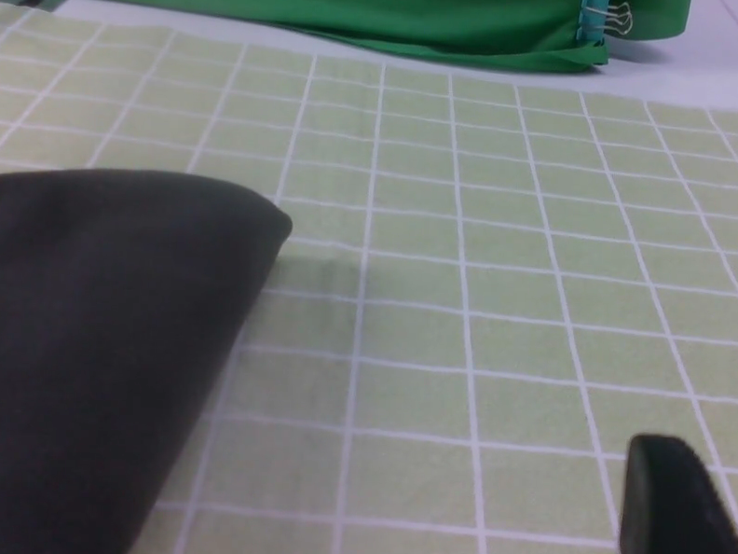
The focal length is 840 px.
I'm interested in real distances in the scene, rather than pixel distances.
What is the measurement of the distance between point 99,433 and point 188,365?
0.131ft

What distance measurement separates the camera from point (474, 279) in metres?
0.418

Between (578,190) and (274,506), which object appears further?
(578,190)

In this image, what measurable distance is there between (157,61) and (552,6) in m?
0.295

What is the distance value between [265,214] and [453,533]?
0.162 m

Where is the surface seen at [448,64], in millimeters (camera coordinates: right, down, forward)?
(61, -162, 640)

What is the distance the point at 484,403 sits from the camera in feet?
1.138

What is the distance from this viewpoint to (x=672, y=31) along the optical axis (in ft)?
2.261

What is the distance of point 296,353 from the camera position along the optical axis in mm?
359

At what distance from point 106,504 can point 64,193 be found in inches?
5.56

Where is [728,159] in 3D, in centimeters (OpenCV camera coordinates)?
(24.8, -8.1, 56.5)

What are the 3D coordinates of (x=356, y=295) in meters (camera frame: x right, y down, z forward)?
(-0.006, 0.008, 0.397)

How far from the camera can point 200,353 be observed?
1.009 ft

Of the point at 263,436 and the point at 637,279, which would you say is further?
the point at 637,279

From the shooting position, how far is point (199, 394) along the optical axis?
1.073ft

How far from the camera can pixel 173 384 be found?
292mm

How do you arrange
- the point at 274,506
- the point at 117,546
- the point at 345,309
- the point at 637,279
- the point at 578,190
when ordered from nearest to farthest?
1. the point at 117,546
2. the point at 274,506
3. the point at 345,309
4. the point at 637,279
5. the point at 578,190

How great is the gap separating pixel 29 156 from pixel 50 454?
0.798 ft

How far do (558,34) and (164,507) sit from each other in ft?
1.631

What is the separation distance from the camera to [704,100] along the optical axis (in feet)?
2.137

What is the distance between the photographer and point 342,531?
29.1cm

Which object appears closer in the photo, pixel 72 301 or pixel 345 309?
pixel 72 301

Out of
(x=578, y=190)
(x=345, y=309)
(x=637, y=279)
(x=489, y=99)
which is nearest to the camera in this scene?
(x=345, y=309)
